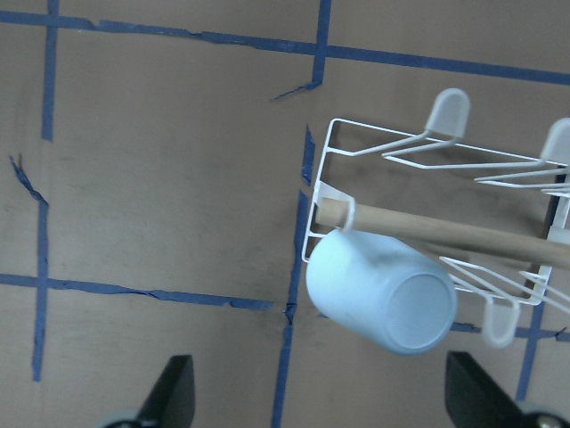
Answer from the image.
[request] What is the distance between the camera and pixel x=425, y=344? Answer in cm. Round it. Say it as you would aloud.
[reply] Twenty-four centimetres.
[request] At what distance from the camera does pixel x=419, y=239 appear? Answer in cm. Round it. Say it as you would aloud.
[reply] Twenty-one centimetres.
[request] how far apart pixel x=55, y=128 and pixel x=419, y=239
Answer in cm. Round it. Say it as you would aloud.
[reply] Thirty-three centimetres.
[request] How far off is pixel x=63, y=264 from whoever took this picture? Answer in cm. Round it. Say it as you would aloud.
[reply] Thirty-nine centimetres.
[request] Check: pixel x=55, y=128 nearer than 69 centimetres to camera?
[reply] Yes.
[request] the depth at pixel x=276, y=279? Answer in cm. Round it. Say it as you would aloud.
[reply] Thirty-nine centimetres.
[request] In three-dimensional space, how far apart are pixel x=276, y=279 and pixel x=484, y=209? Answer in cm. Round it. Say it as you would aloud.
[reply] Twenty-one centimetres.
